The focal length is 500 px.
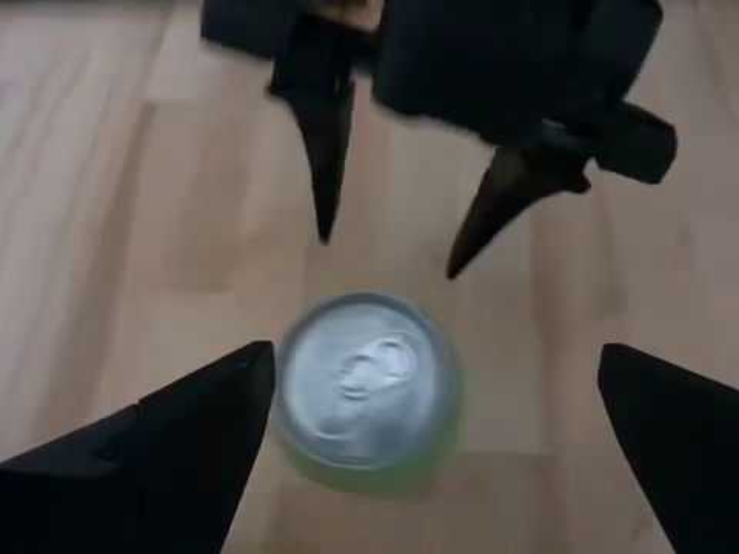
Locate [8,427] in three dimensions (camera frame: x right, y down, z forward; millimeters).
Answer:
(-201, 84, 286)

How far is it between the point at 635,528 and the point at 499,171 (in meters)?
0.18

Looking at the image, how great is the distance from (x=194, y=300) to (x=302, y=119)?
0.15 meters

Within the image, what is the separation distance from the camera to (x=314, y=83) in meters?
0.19

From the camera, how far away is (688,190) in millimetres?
299

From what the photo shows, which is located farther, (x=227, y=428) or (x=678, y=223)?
(x=678, y=223)

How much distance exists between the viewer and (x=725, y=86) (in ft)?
1.08

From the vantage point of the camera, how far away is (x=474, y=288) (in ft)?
0.95

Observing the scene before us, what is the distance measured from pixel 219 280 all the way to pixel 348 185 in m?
0.10

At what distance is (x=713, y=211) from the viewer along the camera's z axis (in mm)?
291

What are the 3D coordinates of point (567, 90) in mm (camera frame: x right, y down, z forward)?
(53, -50, 131)

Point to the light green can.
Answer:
[365, 387]

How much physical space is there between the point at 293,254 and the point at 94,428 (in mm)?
247

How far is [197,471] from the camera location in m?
0.07

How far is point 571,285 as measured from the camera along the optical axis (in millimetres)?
282

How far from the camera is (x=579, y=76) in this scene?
135 millimetres

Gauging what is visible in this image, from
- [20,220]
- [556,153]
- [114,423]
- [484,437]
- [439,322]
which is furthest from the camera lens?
[20,220]

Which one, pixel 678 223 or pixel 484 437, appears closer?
pixel 484 437
